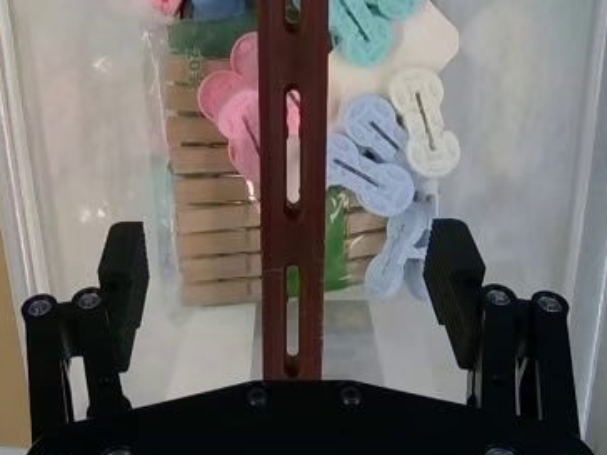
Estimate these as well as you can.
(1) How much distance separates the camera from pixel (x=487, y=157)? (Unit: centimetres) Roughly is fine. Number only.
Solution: 35
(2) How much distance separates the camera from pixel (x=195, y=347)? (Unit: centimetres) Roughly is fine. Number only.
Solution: 37
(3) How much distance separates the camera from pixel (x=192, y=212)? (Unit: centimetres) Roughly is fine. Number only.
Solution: 33
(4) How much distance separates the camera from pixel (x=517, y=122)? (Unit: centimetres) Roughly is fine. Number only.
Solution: 35
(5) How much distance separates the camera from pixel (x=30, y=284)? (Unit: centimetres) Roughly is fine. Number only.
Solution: 22
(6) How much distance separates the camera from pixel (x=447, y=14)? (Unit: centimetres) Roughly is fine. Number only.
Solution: 33
